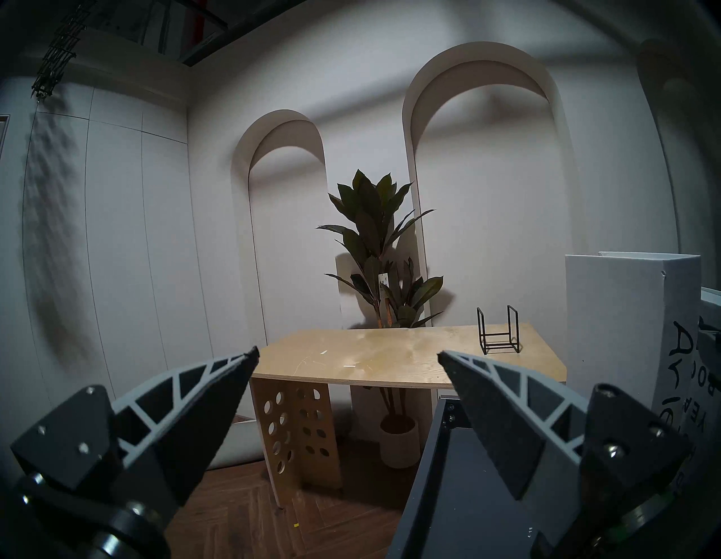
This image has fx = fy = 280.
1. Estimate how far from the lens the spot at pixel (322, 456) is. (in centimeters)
It's 128.0 cm away.
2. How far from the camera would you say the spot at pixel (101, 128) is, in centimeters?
About 136.6 cm from the camera.
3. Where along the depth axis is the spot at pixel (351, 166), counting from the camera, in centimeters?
It's 154.4 cm away.
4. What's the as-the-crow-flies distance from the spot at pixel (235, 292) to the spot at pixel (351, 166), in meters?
Close to 1.229 m.
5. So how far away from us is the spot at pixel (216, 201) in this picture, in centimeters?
Roughly 197.1 cm.
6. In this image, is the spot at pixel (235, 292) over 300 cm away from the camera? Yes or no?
no
